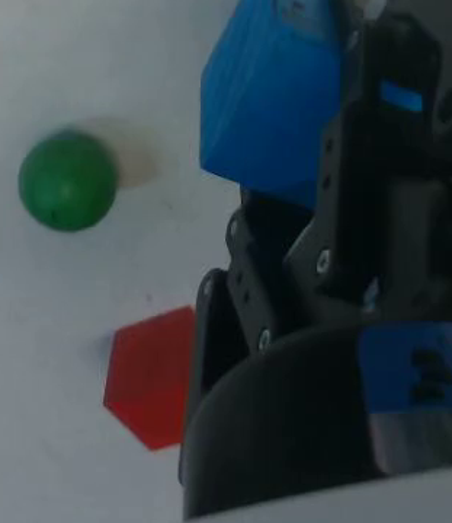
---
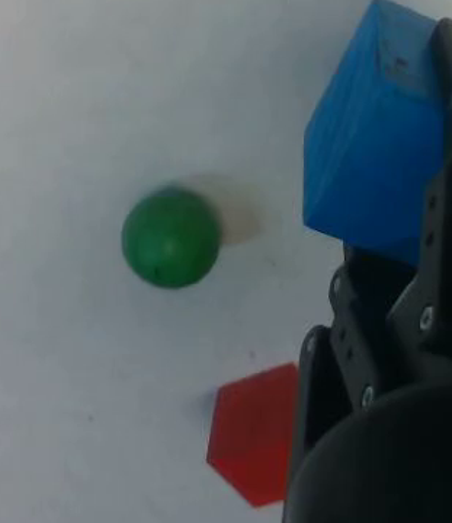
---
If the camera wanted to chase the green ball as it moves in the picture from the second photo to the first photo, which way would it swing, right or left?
left
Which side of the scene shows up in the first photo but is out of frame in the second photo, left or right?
right
